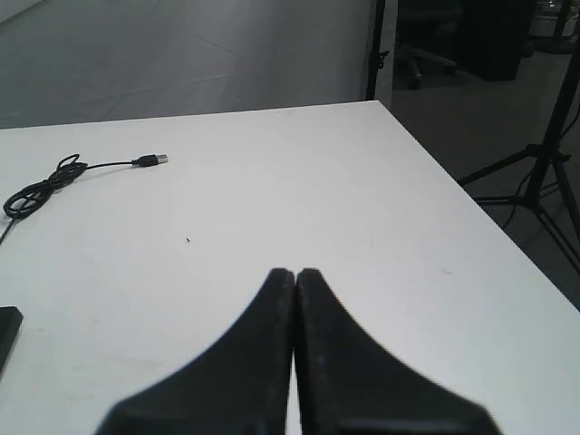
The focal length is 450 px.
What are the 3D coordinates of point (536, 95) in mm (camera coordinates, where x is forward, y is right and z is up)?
(2045, 1124, 470)

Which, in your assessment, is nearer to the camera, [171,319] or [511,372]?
[511,372]

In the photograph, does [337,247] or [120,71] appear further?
[120,71]

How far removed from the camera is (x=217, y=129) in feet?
2.06

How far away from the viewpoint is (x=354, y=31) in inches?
37.01

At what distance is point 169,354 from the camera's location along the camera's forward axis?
0.31 m

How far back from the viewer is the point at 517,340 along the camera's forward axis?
315mm

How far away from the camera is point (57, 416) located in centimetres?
27.7

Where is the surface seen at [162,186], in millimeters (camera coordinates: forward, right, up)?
(501, -142, 15)

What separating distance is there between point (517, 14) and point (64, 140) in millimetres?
2014

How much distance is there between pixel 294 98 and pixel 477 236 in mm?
659

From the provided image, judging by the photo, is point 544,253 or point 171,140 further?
point 544,253

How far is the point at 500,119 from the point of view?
1.84 m

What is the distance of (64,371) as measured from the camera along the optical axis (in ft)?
1.00

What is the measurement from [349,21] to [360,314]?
745 mm

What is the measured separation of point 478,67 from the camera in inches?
86.15

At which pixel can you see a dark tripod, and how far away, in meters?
(544, 146), 1.042 meters

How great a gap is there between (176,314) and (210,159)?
0.825ft
